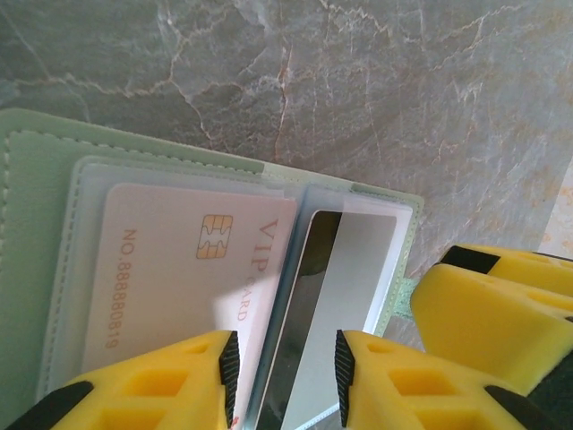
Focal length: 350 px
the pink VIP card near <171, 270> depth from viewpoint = 8.1 cm
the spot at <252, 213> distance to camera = 9.3 cm
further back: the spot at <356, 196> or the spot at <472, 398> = the spot at <356, 196>
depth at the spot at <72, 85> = 6.3 cm
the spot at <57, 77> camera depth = 6.2 cm
